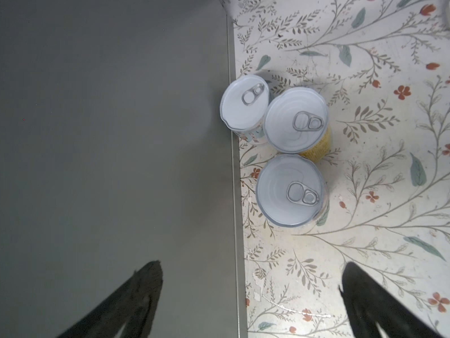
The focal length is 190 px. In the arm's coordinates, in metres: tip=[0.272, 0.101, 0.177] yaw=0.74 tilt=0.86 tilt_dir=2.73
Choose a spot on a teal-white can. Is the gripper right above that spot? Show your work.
Teal-white can: pixel (245, 100)
Spot straight below the gripper: (307, 244)
Offset right in the image ≈ -0.054 m
Offset up in the image ≈ 0.172 m
Image right, in the arm's axes = (cos(yaw), sin(yaw)) = (cos(0.74), sin(0.74)) = (0.738, 0.674)
Image up, in the arm's axes = (-sin(yaw), cos(yaw)) = (-0.674, 0.738)
Move = offset right × image right + offset up × image up = -0.054 × (0.738, 0.674) + 0.172 × (-0.674, 0.738) = (-0.156, 0.091) m
Goal = tip + move = (0.272, 0.101) + (-0.156, 0.091) = (0.116, 0.192) m
Distance to move = √((-0.156)² + 0.091²) = 0.181 m
Lined up (within 0.02 m)? 0.181 ≥ 0.02, so no
